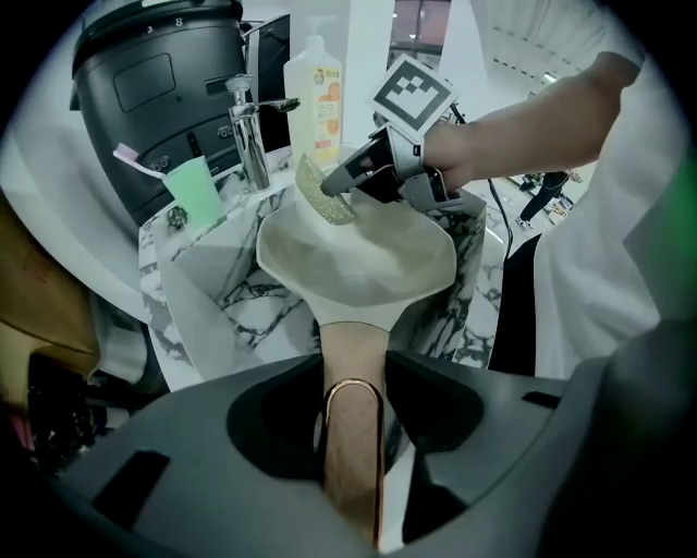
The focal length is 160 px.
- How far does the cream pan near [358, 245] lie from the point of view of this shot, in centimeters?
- About 35.9 centimeters.
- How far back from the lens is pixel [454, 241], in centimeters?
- About 31.1 centimeters.
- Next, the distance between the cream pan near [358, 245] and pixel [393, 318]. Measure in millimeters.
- About 245 millimeters.
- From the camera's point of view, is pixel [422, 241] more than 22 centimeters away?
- Yep.
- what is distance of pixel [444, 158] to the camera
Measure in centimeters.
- About 13.6 centimeters.
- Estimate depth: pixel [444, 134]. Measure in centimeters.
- About 12.1 centimeters.
